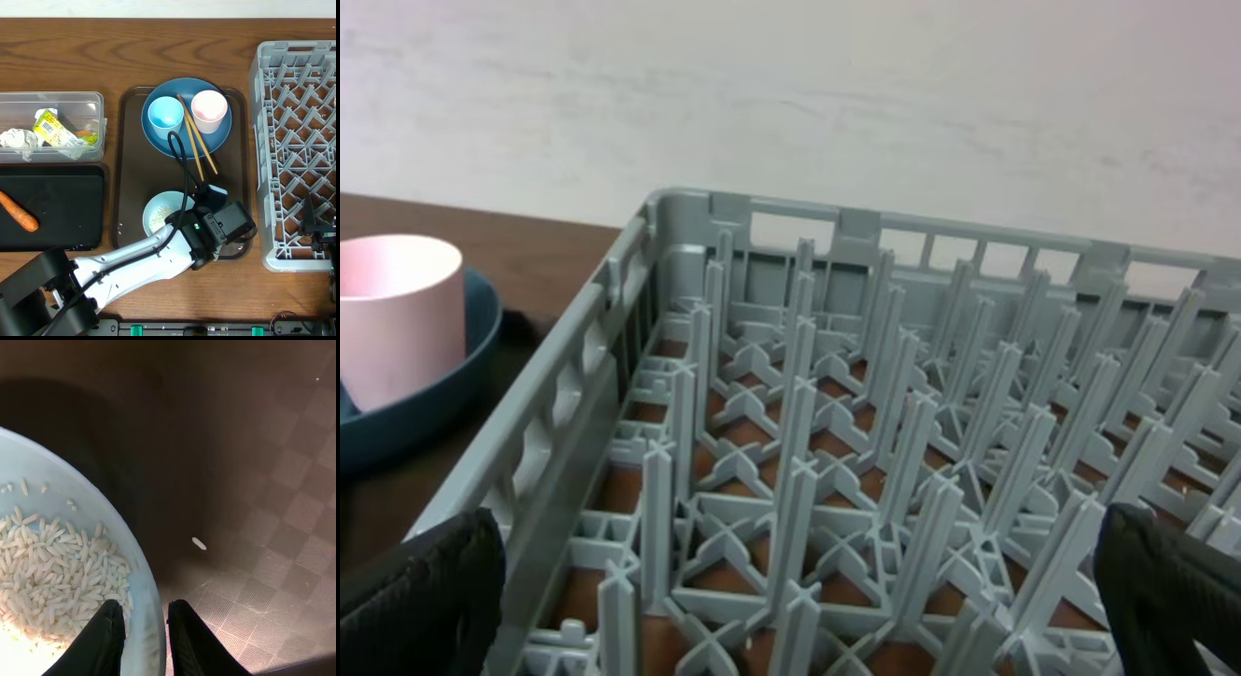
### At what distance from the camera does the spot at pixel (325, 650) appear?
~5.0in

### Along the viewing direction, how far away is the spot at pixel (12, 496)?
~4.1in

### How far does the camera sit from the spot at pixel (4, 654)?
~4.3in

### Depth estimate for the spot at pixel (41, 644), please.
~4.3in

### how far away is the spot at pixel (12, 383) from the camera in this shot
~4.5in

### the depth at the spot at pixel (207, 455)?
~4.6in

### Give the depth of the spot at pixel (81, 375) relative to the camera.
~4.5in

